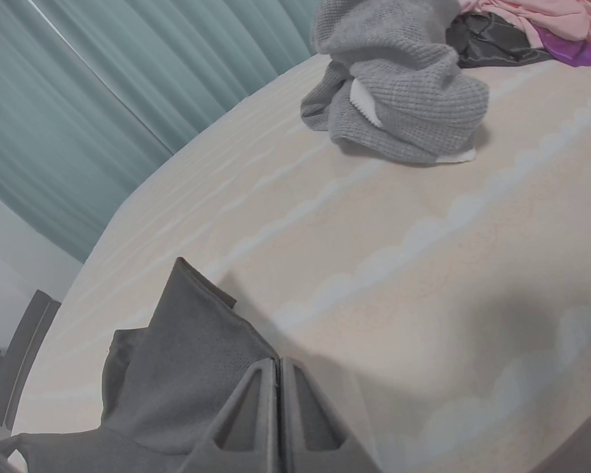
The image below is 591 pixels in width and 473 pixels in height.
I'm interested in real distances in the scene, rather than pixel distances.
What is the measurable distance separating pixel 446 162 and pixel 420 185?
0.078 ft

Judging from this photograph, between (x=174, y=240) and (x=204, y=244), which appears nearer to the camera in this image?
(x=204, y=244)

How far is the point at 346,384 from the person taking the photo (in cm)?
8.5

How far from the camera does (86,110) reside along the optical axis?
100.3 centimetres

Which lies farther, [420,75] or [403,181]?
[403,181]

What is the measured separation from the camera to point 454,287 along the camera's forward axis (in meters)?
0.087

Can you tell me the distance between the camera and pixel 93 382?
0.177 m

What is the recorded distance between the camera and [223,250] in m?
0.196

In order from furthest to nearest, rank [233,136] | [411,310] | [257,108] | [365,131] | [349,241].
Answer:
[257,108] > [233,136] > [365,131] > [349,241] > [411,310]

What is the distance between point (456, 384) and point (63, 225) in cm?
262.3

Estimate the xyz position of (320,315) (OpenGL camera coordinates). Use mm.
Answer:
(13, -39, -112)

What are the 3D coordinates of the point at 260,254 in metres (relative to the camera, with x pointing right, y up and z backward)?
(-0.025, -0.013, -0.166)

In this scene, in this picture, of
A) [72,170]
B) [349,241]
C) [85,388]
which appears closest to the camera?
[349,241]

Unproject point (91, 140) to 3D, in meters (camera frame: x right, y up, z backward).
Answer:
(-1.374, 0.674, -1.138)

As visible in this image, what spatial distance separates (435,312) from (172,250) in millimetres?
277

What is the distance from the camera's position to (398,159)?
14.3 centimetres

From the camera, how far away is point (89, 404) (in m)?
0.155

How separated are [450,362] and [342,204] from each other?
111mm

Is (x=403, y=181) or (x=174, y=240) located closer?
(x=403, y=181)

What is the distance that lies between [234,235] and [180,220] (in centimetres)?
16.1

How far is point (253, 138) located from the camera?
0.377m

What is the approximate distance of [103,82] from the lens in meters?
0.934

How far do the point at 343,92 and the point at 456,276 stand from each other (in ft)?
0.612
